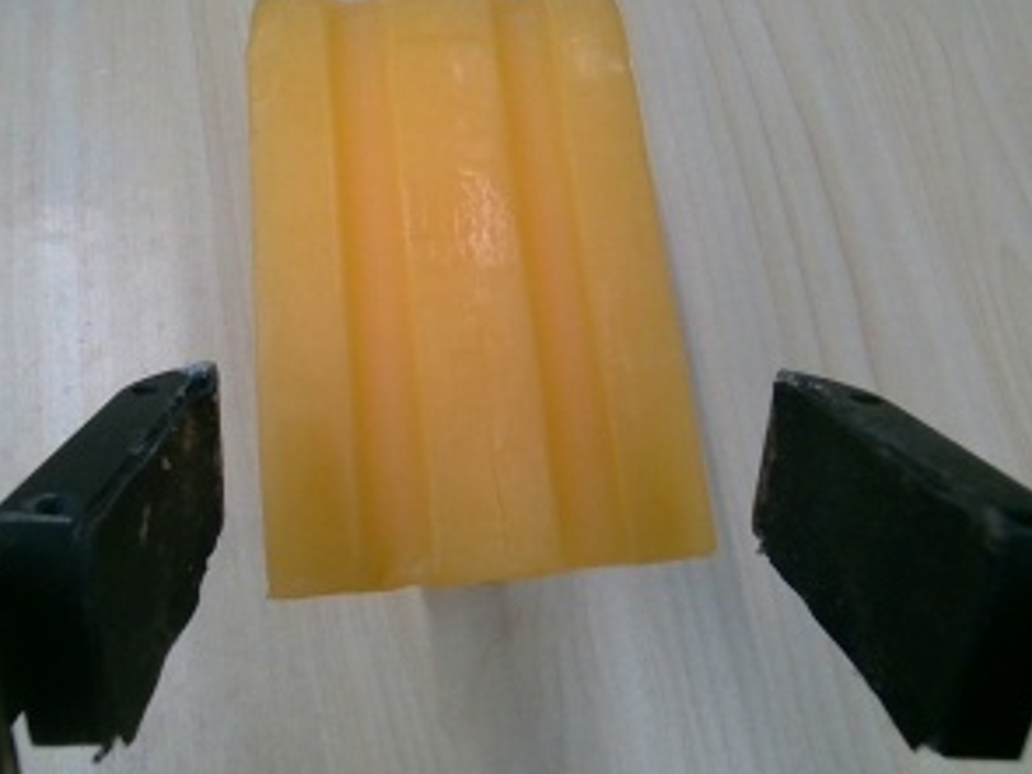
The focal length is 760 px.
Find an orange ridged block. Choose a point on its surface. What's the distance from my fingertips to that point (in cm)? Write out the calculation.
Where the fingertips would meet: at (475, 397), depth ≈ 11.2 cm
Orange ridged block: at (474, 408), depth ≈ 12.3 cm
Ahead = object depth − fingertip depth = 12.3 − 11.2 = 1.1 cm
Right of the fingertips ≈ 0.1 cm
Down from the fingertips ≈ 0.2 cm
Straight-line distance = √(ahead² + right² + down²) = √(1.1² + 0.1² + 0.2²) = 1.1 cm
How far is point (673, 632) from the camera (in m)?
0.200
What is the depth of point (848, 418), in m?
0.082
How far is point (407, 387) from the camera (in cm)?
12.4
